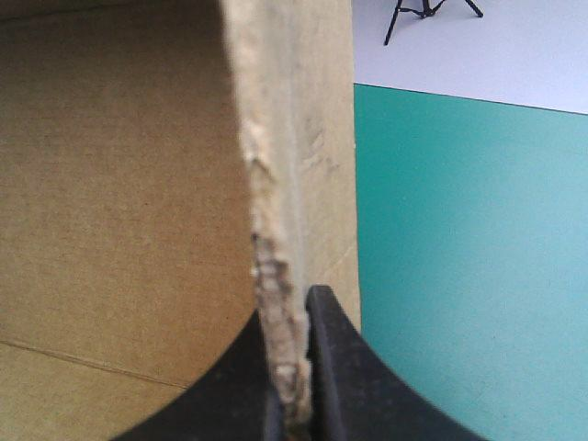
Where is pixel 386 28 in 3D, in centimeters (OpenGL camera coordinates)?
(43.3, 79.5, -212.1)

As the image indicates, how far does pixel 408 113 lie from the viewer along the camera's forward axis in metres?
0.581

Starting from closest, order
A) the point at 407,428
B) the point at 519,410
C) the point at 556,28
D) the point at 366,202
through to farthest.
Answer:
the point at 407,428
the point at 519,410
the point at 366,202
the point at 556,28

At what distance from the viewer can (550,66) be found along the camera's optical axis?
1702 millimetres

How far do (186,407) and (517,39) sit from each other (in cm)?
209.4

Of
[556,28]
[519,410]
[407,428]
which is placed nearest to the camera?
[407,428]

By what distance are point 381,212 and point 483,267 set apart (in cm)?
12.1

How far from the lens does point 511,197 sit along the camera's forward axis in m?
0.479

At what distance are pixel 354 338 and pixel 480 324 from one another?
37.5cm

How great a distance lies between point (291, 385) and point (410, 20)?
2246 mm

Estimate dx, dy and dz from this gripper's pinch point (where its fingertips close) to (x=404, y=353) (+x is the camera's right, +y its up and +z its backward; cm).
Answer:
(10.2, -11.1, -30.2)

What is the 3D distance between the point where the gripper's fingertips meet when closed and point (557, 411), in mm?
347

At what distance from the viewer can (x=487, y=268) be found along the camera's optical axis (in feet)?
1.462

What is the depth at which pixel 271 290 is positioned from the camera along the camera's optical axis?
84 mm

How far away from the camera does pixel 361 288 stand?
1.552 feet

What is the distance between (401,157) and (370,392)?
49.7 centimetres

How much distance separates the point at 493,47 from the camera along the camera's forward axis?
6.049 ft

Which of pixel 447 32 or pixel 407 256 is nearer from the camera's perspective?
pixel 407 256

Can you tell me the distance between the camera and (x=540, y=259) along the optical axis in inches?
17.13

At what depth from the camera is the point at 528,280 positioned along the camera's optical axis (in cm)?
42.8

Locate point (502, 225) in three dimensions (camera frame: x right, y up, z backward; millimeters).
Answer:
(213, -27, -465)

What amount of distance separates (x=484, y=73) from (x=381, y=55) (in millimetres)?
454

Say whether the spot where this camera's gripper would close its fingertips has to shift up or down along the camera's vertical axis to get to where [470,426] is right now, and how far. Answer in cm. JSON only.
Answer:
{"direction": "down", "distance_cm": 15.5}

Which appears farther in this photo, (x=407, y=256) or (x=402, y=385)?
(x=407, y=256)

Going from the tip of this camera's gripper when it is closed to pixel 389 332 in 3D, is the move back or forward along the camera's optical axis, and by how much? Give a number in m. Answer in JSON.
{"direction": "forward", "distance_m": 0.317}

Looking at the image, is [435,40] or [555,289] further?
[435,40]

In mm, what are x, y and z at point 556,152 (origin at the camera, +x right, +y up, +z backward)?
(281, 49, -490)
